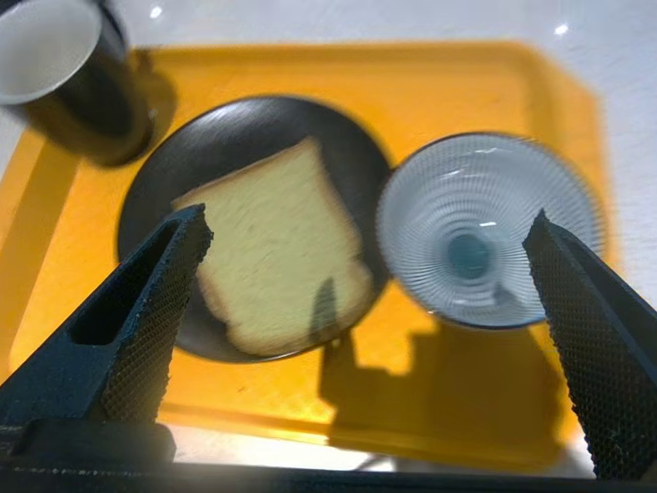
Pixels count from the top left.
Q: Can you measure point (385, 385) to point (274, 22)? Report lengths in m. A rough figure will do. Number only.
A: 0.33
Q: What's the z-distance of point (637, 157) from the camera? Report lengths in m. A rough figure will do. Number only.
A: 0.31
Q: Tell me the distance from the viewpoint to point (385, 385). Report lengths in m. A rough figure will do. Number only.
A: 0.27
